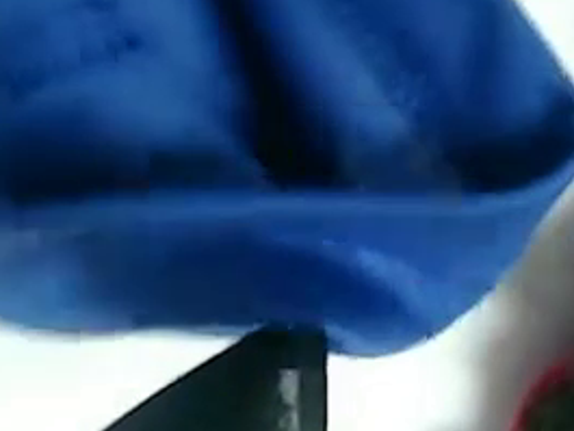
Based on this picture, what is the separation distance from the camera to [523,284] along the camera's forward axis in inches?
6.32

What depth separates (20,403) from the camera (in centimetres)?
19.1

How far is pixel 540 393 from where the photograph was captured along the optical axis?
0.153 metres

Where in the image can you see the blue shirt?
(144, 59)

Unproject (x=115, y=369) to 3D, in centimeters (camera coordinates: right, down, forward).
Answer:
(-3.1, 2.8, 18.3)

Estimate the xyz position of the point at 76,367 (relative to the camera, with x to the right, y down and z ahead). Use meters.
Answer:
(-0.038, 0.028, 0.185)

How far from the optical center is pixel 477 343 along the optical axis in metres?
0.168

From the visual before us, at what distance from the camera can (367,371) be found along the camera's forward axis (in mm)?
175

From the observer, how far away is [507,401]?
17.3cm

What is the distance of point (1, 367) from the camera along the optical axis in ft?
0.614

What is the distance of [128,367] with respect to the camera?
0.599 feet
